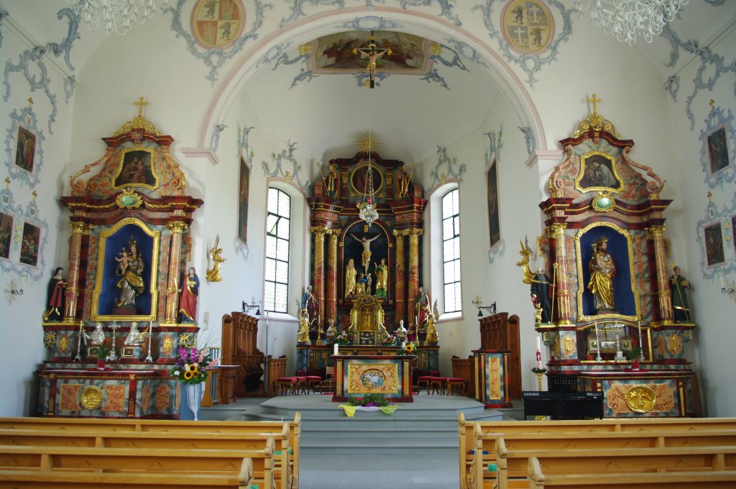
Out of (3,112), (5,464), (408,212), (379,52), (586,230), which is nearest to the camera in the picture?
(5,464)

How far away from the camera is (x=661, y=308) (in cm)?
1254

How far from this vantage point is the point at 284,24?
13.8 m

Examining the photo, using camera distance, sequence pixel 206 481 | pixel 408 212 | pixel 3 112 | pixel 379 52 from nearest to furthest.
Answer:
1. pixel 206 481
2. pixel 3 112
3. pixel 379 52
4. pixel 408 212

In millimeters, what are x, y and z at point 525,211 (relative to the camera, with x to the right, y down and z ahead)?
(3823, -796, 14328)

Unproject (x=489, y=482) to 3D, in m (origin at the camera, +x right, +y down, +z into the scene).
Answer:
(1.24, 2.43, 6.01)

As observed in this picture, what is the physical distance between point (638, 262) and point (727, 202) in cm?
216

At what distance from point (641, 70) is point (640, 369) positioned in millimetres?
6977

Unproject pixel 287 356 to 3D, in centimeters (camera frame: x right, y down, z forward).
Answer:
(-270, 373, 1964)

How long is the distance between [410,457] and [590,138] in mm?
8276

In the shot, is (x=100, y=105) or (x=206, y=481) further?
(x=100, y=105)

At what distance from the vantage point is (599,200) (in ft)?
42.7

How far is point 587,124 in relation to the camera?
13570 millimetres

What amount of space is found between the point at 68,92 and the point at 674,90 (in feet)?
45.6

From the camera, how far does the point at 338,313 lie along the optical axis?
823 inches

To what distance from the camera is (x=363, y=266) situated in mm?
21438

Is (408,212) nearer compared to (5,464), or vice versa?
(5,464)

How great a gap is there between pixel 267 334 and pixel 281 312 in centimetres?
171

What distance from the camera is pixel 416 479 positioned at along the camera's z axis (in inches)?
314

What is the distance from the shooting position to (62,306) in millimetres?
12352

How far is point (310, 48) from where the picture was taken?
56.3ft

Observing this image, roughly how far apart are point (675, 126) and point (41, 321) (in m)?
14.5

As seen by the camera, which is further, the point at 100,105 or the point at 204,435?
the point at 100,105
